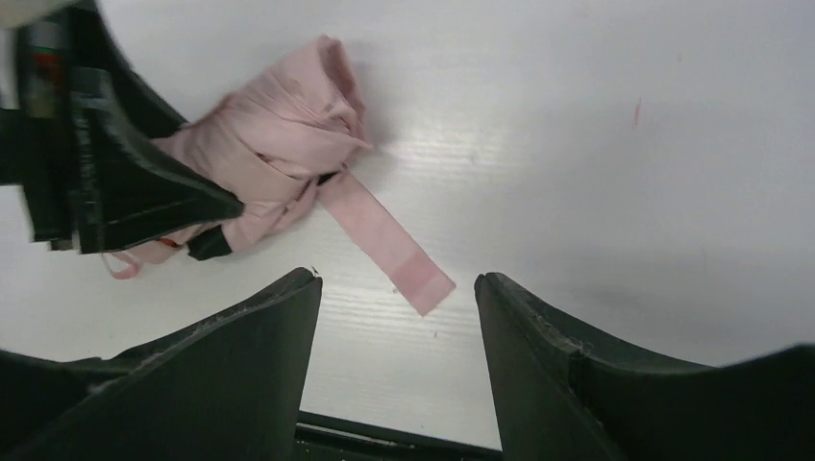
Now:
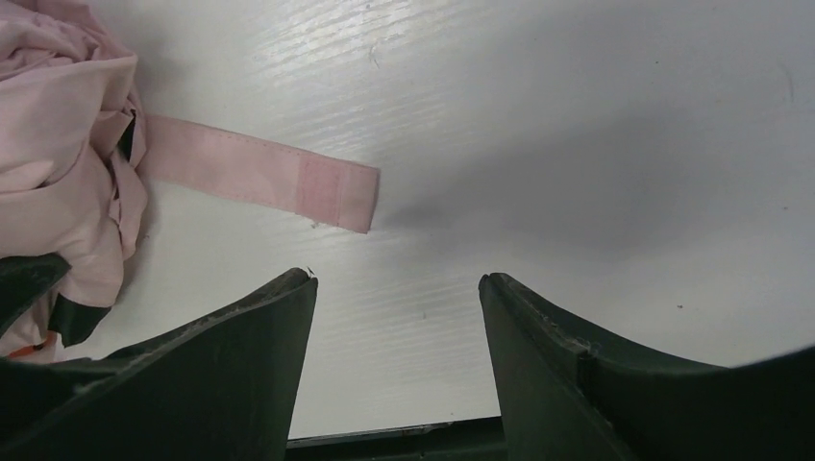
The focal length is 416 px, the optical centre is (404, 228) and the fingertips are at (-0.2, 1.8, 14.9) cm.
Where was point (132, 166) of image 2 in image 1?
[316, 189]
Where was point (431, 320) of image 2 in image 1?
[440, 339]
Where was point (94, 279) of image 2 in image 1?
[244, 231]
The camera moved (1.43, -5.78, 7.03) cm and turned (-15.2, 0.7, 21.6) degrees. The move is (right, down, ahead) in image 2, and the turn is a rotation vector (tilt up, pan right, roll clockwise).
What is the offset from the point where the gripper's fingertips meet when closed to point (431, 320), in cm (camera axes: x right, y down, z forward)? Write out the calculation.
Match in image 1: (440, 339)
Lens distortion: small
With the camera's turn undone = (440, 339) rotated by (15.2, -0.7, -21.6) degrees = (451, 209)
Disparity in y = 209 − 320 = -111 px
Pixels from centre = 209 − 228 = -19 px
Depth = (focal length × move down − pixels from centre × move ahead) / disparity = (416 × (-5.78) − (-19) × 7.03) / (-111) = (-2404.48 − (-133.57)) / (-111) = -2270.91 / (-111) = 20.5 cm
Right of the camera = (x − centre x) × depth / focal length = (431 − 404) × 20.5 / 416 = 1.3 cm
Down from the camera = (y − centre y) × depth / focal length = (320 − 228) × 20.5 / 416 = 4.5 cm
Offset = (right, down, depth) − fingertips = (1.3, 4.5, 20.5) − (-0.2, 1.8, 14.9) = (1.5, 2.7, 5.6) cm
Is that point where the fingertips would close? no
